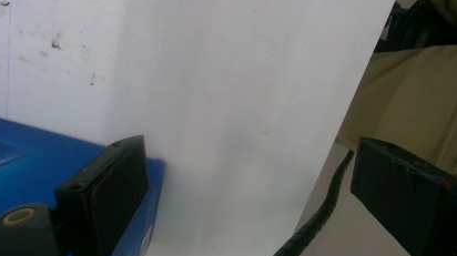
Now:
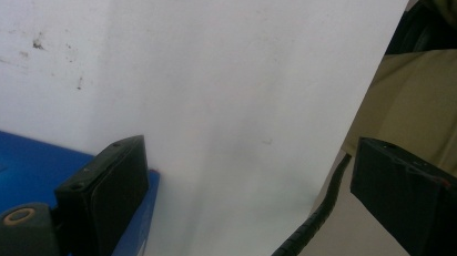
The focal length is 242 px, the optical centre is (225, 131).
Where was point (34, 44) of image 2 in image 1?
[53, 45]
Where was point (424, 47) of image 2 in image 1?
[424, 43]
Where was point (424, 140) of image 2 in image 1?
[423, 134]
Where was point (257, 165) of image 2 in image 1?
[257, 155]
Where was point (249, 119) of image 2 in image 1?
[248, 111]
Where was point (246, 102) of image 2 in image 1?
[245, 95]
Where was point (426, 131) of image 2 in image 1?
[425, 125]
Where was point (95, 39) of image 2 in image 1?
[107, 38]
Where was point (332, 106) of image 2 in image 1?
[326, 98]
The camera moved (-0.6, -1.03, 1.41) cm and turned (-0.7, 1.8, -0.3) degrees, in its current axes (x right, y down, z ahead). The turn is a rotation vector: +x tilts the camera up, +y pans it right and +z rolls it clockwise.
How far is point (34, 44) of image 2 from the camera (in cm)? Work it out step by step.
Same point in image 1: (53, 45)
Lens distortion: small
With the camera's turn undone = (53, 45) rotated by (0.7, -1.8, 0.3) degrees = (41, 39)
Shift in x = 41 - 34 = 7 px, too small to triangulate
Estimated depth ~ 18.7 cm
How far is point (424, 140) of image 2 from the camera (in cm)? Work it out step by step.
Same point in image 1: (423, 134)
Lens distortion: small
With the camera's turn undone = (423, 134) rotated by (0.7, -1.8, 0.3) degrees = (411, 132)
Shift in x = 411 - 424 = -13 px
Pixels from centre = 411 - 225 = 186 px
Depth = (focal length * move right - pixels from centre * move ahead) / shift = (242 * (-0.6) - 186 * 1.41) / (-13) = (-145.2 - 262.26) / (-13) = -407.46 / (-13) = 31.3 cm
